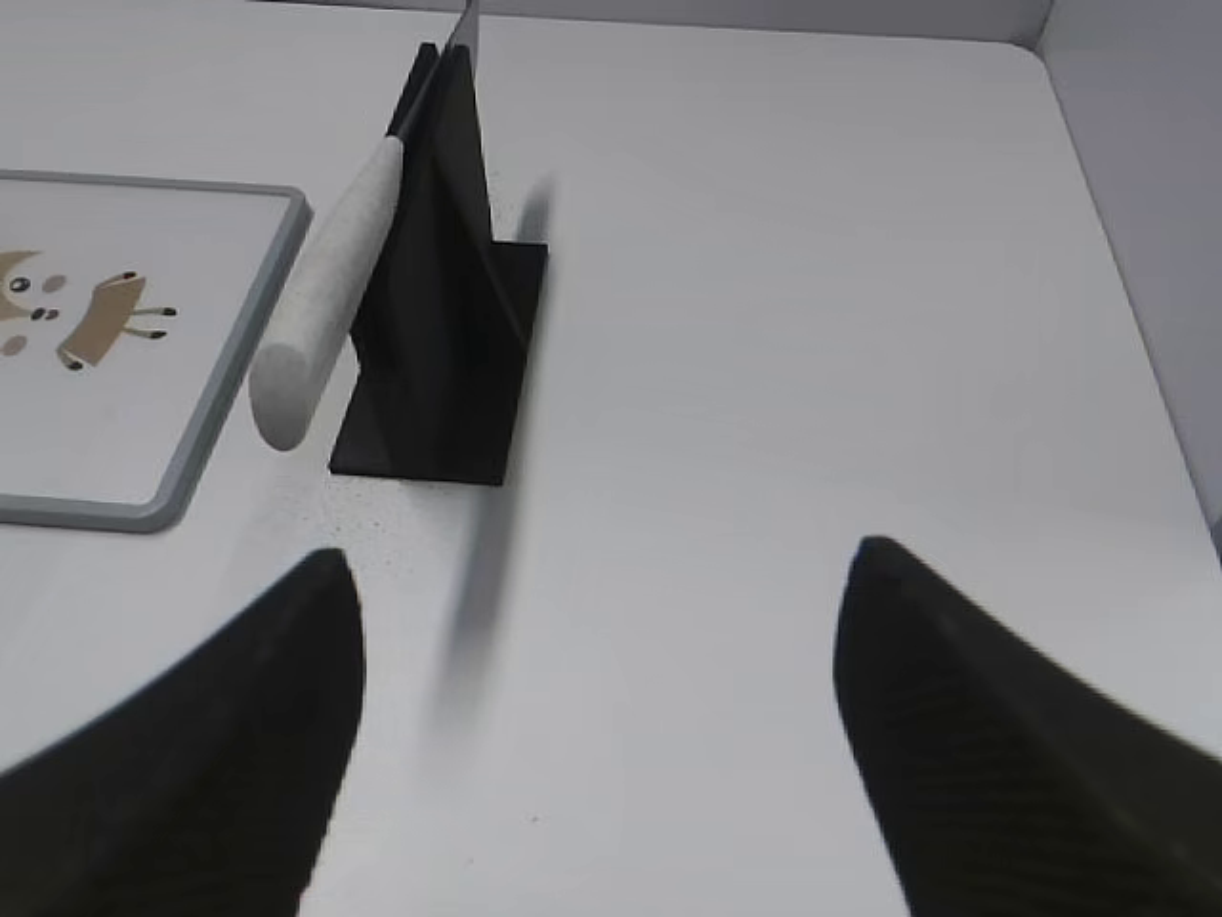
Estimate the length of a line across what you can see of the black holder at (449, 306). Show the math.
Physical size: about 16.9 cm
Opposite edges: (413, 478), (480, 133)
Size in the image = sqrt((480 - 413)^2 + (478 - 133)^2) = 351 px
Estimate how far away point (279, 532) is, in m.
0.403
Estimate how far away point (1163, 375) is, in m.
0.455
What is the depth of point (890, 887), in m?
0.321
